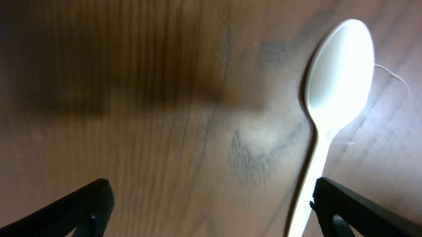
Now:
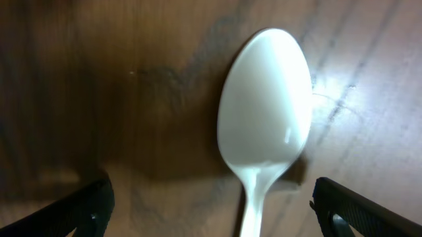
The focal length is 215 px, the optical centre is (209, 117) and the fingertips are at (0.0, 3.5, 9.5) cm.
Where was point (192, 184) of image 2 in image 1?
[278, 130]
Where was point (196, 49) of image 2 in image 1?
[300, 30]
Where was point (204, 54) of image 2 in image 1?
[304, 34]
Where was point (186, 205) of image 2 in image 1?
[270, 146]
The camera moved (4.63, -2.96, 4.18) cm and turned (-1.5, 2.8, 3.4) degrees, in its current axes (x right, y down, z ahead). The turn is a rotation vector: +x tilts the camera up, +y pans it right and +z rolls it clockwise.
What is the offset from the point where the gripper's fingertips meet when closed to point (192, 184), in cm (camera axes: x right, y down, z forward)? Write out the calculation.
Match in image 1: (278, 130)
Lens distortion: small
Corrected for the turn = (278, 130) rotated by (1.5, -2.8, -3.4) degrees = (267, 120)
Shift in x = 267 − 192 = 75 px
Pixels from centre = 267 − 209 = 58 px
Depth = (focal length × move right − pixels from centre × move ahead) ÷ shift = (215 × 4.63 − 58 × 4.18) ÷ 75 = (995.45 − 242.44) ÷ 75 = 753.01 ÷ 75 = 10.0 cm
Right of the camera = (x − centre x) × depth ÷ focal length = (192 − 209) × 10.0 ÷ 215 = -0.8 cm
Down from the camera = (y − centre y) × depth ÷ focal length = (184 − 117) × 10.0 ÷ 215 = 3.1 cm
Offset = (right, down, depth) − fingertips = (-0.8, 3.1, 10.0) − (0.0, 3.5, 9.5) = (-0.8, -0.4, 0.5) cm
If I closed now, would that point be between the fingertips? maybe
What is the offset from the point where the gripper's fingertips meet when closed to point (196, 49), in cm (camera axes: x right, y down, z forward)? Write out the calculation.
Match in image 1: (300, 30)
Lens distortion: small
Corrected for the turn = (300, 30) rotated by (1.5, -2.8, -3.4) degrees = (283, 20)
Shift in x = 283 − 196 = 87 px
Pixels from centre = 283 − 209 = 74 px
Depth = (focal length × move right − pixels from centre × move ahead) ÷ shift = (215 × 4.63 − 74 × 4.18) ÷ 87 = (995.45 − 309.32) ÷ 87 = 686.13 ÷ 87 = 7.9 cm
Right of the camera = (x − centre x) × depth ÷ focal length = (196 − 209) × 7.9 ÷ 215 = -0.5 cm
Down from the camera = (y − centre y) × depth ÷ focal length = (49 − 117) × 7.9 ÷ 215 = -2.5 cm
Offset = (right, down, depth) − fingertips = (-0.5, -2.5, 7.9) − (0.0, 3.5, 9.5) = (-0.5, -6.0, -1.6) cm
If I closed now, would that point be between the fingertips? no
